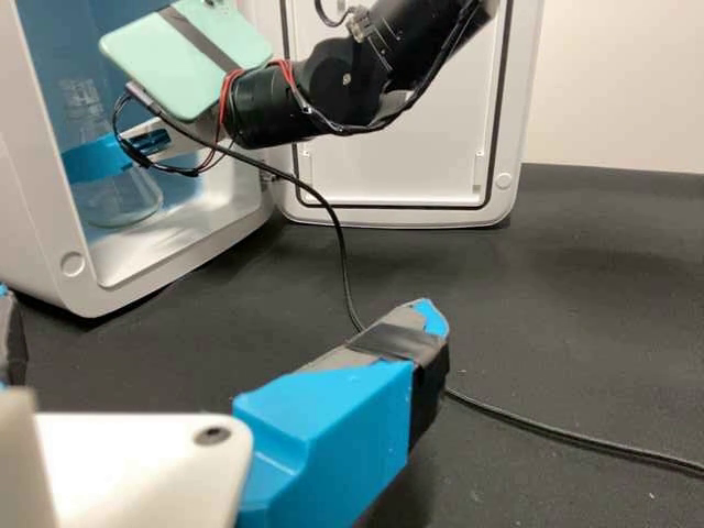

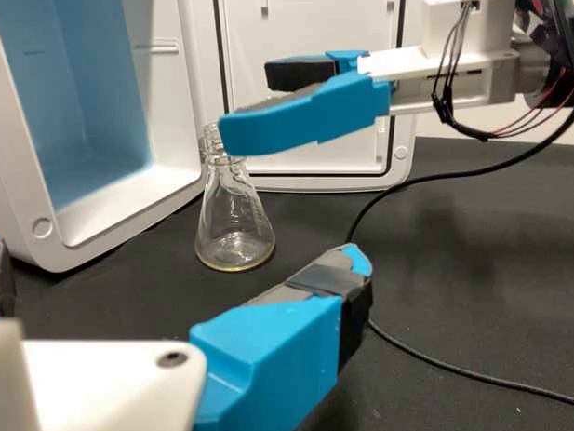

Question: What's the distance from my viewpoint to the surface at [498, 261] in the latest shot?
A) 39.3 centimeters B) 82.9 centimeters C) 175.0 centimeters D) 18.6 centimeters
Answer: A) 39.3 centimeters

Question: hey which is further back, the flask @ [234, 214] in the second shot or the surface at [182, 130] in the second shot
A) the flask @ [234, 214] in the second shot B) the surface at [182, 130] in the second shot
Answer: B) the surface at [182, 130] in the second shot

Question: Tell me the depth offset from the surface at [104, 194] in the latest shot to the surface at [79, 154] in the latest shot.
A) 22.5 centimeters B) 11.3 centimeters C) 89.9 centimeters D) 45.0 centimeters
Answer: B) 11.3 centimeters

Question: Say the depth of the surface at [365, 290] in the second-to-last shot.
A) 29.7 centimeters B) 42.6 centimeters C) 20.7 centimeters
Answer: B) 42.6 centimeters

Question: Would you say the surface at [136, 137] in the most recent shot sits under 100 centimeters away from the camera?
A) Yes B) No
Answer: A) Yes

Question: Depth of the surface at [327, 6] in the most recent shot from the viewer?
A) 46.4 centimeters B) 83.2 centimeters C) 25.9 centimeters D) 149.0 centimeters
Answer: A) 46.4 centimeters

